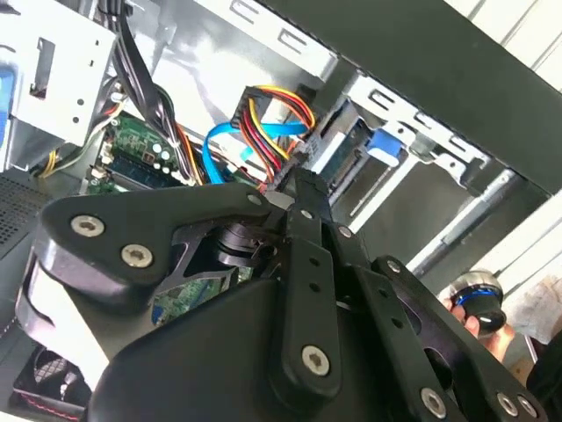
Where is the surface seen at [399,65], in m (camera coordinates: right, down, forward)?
(0.049, -0.059, 0.142)

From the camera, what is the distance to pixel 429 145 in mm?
182

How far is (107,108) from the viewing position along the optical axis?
286mm

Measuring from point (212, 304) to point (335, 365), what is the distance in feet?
0.090

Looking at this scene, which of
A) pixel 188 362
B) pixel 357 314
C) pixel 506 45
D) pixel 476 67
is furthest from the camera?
pixel 506 45

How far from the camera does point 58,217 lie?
0.068 metres

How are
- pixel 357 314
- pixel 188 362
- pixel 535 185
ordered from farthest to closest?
pixel 535 185 > pixel 357 314 > pixel 188 362

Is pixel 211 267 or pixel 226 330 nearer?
pixel 226 330

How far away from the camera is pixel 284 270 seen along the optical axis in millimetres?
87

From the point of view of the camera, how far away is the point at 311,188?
0.144 m

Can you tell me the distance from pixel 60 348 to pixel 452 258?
0.626ft

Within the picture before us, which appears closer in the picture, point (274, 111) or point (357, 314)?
point (357, 314)

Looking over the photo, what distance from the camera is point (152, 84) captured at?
0.202m

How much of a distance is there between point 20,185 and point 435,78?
13.86 inches

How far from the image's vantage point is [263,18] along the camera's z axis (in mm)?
136

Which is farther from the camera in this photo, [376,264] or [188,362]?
[376,264]

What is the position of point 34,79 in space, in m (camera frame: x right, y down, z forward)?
(-0.113, -0.060, 0.158)

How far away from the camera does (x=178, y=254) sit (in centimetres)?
9.5

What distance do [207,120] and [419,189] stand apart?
20.1 cm

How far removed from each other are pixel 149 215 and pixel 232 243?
3.2 cm

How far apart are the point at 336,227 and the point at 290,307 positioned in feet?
0.193

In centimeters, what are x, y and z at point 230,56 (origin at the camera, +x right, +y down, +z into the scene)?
(-4.2, -13.3, 30.3)

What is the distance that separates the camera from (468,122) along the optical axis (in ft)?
0.506
